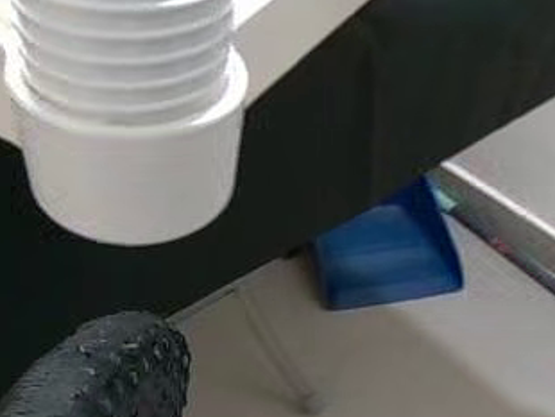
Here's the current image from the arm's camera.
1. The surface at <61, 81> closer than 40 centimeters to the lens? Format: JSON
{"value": true}
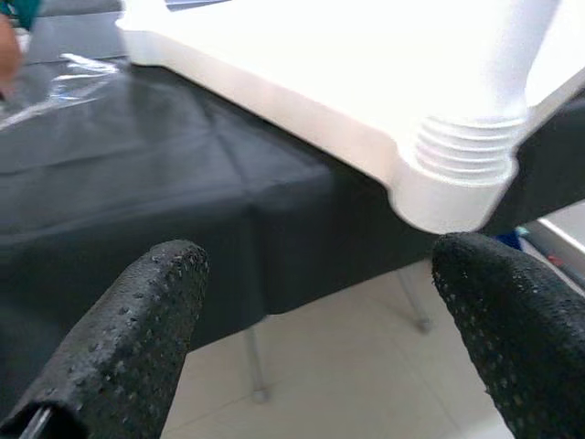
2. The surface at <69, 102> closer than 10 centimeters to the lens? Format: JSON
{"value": false}
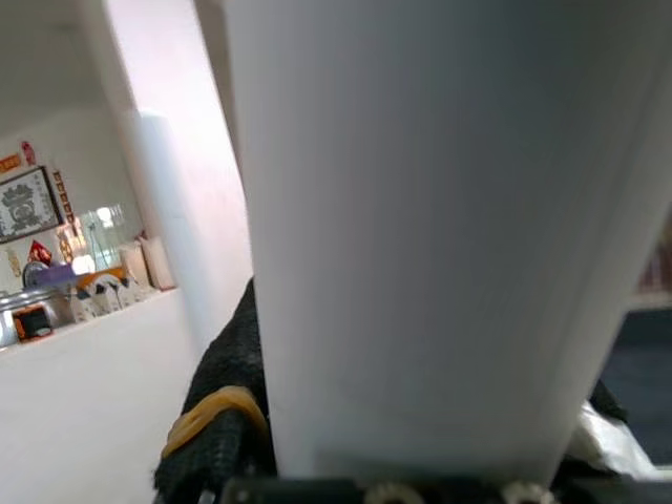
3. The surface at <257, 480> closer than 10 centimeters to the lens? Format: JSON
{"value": true}
